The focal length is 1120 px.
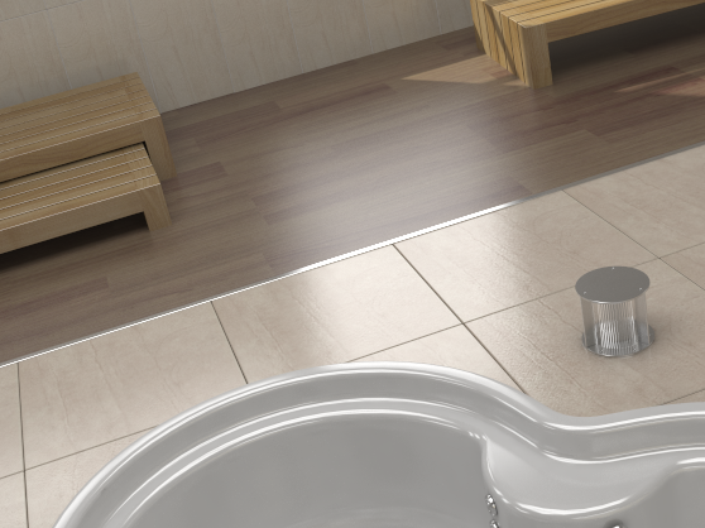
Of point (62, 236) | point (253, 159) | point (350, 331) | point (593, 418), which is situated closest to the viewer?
point (593, 418)

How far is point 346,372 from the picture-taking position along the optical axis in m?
2.42

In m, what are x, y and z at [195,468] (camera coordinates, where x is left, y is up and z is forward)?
(0.33, -0.42, 2.35)

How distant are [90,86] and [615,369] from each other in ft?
8.32

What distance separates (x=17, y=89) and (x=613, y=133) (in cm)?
223

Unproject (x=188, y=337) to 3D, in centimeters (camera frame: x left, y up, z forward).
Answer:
(40, -18, 273)

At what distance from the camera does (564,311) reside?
98.5 inches

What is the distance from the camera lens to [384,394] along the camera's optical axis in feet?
7.92

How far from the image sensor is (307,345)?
8.48 ft

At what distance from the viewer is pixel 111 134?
361 centimetres

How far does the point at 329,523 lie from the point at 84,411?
60cm

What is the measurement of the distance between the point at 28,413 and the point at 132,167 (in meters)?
1.13

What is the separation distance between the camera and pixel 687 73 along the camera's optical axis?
3661 millimetres

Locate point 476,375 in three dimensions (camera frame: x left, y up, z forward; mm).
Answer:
(-255, -228, 2305)

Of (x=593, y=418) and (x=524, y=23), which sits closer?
(x=593, y=418)

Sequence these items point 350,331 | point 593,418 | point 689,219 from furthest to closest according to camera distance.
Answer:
point 689,219
point 350,331
point 593,418

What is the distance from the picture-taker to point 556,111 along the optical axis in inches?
141

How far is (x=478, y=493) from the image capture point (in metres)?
2.33

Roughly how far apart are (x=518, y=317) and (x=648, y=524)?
0.62m

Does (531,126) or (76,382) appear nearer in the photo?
(76,382)

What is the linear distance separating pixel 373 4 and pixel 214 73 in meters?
0.70

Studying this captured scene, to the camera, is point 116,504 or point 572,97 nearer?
point 116,504

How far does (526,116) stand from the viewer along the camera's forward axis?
3.60 m
